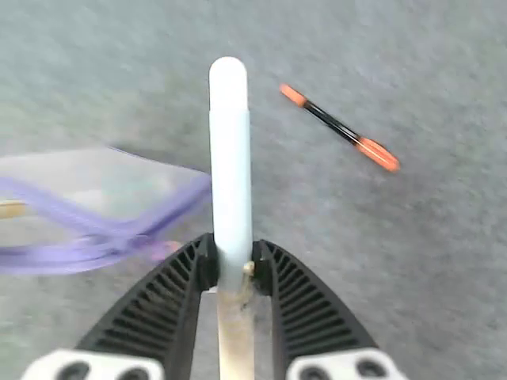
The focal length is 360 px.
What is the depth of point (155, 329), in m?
0.09
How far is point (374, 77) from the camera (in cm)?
37.3
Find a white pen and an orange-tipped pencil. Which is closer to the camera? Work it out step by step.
White pen: pixel (230, 158), depth ≈ 12.0 cm
Orange-tipped pencil: pixel (337, 127), depth ≈ 35.9 cm
Depths: 12.0 < 35.9
Closer: white pen
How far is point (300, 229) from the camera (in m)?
0.34
